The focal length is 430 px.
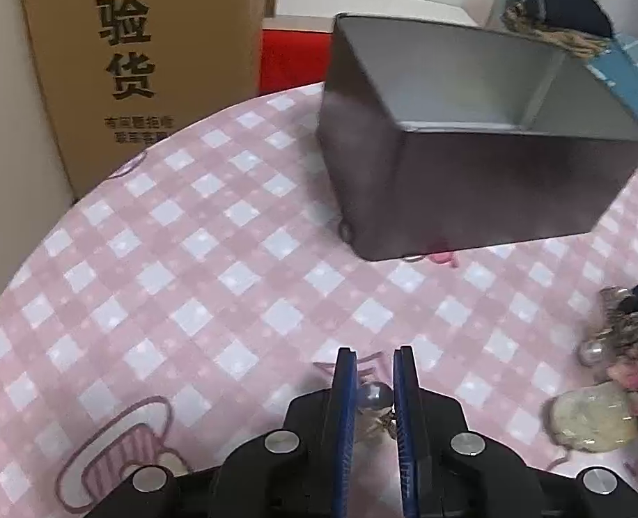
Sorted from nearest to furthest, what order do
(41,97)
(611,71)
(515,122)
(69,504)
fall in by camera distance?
(69,504), (515,122), (41,97), (611,71)

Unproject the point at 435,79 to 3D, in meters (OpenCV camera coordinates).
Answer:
(0.063, -0.100, 0.218)

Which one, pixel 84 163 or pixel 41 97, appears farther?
pixel 84 163

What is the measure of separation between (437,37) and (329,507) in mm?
211

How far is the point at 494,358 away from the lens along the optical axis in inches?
6.23

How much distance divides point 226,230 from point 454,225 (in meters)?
0.097

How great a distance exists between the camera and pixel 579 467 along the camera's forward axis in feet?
0.428

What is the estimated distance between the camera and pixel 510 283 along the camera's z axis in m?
0.182

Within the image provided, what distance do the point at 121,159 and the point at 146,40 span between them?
31.0 cm

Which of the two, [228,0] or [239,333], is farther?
[228,0]

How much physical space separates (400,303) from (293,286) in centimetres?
4.3

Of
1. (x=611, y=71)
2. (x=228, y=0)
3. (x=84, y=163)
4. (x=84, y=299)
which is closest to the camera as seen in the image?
(x=84, y=299)

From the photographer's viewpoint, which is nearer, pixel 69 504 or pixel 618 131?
pixel 69 504

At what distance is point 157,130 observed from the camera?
838mm

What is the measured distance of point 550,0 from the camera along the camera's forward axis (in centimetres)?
102.8

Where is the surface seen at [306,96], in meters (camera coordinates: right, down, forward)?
(-0.010, -0.099, 0.250)

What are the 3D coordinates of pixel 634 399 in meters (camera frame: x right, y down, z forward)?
(0.134, 0.063, 0.143)

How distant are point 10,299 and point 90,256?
0.143ft

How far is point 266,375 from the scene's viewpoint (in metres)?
0.148

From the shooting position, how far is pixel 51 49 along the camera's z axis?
0.653 meters

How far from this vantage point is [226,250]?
0.178m

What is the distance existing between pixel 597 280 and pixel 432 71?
0.143 meters

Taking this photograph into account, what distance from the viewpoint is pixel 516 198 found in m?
0.166
